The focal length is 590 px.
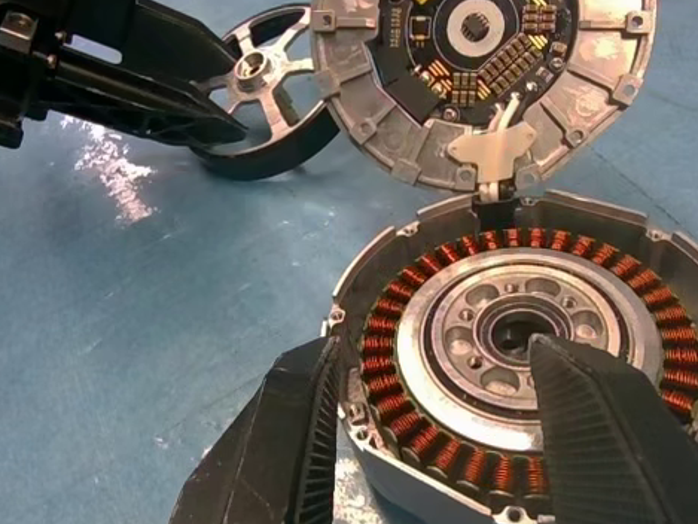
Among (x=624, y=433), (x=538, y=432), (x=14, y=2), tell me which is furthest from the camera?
(x=14, y=2)

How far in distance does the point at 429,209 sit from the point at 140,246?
0.122m

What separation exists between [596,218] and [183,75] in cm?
18.3

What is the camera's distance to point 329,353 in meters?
0.088

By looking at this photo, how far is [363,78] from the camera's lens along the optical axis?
16.7 cm

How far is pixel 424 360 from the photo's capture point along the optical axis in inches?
5.36

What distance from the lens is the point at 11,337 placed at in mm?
206

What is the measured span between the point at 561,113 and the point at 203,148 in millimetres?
145

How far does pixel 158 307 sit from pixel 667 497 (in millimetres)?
176

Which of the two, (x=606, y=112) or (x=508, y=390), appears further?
(x=606, y=112)

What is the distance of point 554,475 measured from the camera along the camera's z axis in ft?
0.288

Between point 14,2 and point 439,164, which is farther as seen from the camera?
point 14,2

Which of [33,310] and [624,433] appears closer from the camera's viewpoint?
[624,433]

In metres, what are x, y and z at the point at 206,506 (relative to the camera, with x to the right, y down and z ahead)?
(-0.015, 0.026, 0.061)

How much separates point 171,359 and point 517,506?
0.394 ft

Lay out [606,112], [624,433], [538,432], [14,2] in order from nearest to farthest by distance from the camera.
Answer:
[624,433]
[538,432]
[606,112]
[14,2]

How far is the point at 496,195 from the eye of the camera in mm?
161

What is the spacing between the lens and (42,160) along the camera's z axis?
283mm

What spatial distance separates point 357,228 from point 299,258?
0.081 ft

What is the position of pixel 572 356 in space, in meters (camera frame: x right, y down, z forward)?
(0.033, 0.014, 0.085)

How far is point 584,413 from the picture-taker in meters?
0.077

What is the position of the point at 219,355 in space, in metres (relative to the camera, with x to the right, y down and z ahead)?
(-0.041, 0.029, 0.185)

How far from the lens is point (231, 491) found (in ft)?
0.204
